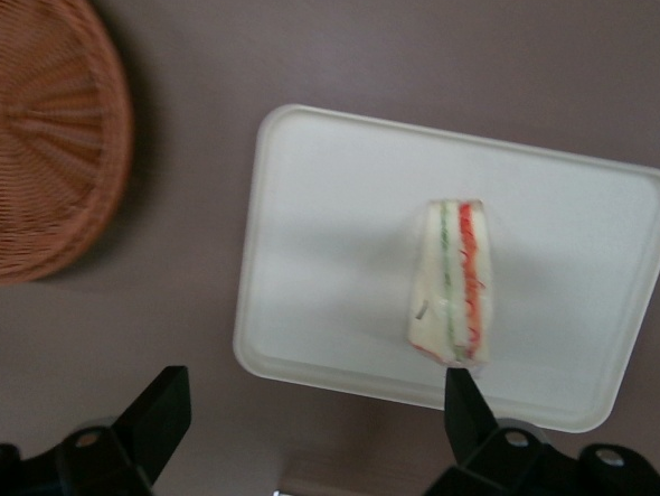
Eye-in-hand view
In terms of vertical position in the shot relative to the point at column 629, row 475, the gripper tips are further up.
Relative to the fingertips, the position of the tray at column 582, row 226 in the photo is higher.
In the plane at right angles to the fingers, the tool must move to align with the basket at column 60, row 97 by 9.6 inches left and 5.2 inches up.
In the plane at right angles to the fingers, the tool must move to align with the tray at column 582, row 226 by 8.8 inches right and 0.8 inches up.
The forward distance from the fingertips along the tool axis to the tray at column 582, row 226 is 9.3 inches.
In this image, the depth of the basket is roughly 14.9 inches.
